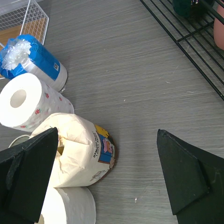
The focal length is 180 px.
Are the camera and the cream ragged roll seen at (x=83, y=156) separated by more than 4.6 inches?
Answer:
Yep
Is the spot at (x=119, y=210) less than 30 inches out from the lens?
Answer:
Yep
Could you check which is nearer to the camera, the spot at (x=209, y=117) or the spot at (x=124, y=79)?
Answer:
spot at (x=209, y=117)
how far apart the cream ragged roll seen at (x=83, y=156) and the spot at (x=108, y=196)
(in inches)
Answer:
5.1
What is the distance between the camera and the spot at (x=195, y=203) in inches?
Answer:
3.3
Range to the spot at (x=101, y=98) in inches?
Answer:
16.2
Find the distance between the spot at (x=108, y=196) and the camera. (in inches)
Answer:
13.3
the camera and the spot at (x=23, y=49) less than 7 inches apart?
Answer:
Nope
